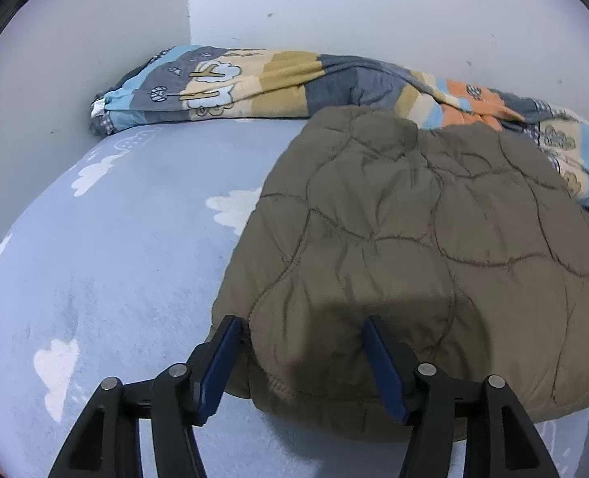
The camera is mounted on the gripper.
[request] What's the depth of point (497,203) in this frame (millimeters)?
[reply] 139
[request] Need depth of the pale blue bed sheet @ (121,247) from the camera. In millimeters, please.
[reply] 248
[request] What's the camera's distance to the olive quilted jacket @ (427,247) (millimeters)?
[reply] 137
